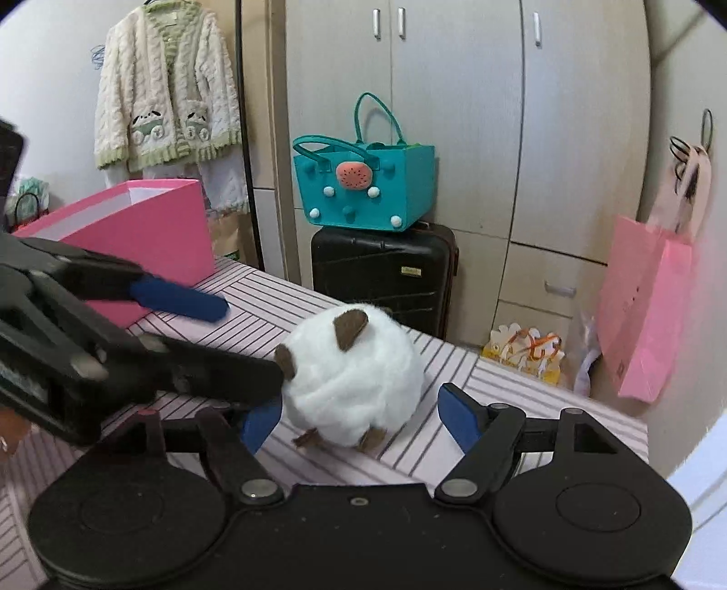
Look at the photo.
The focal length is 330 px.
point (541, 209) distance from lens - 77 cm.
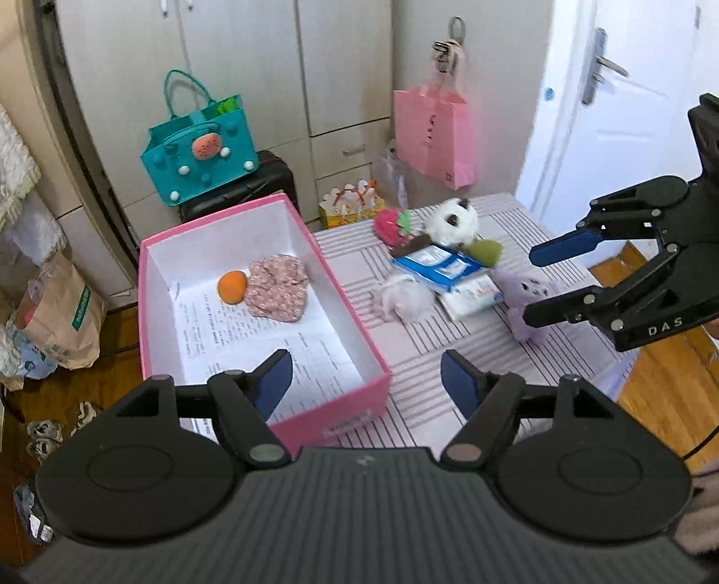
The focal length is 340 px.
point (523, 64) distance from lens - 60 cm.
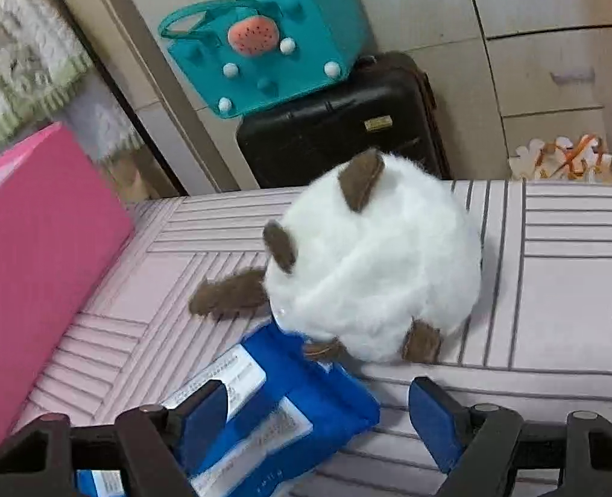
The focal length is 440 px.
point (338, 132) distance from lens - 78 cm.
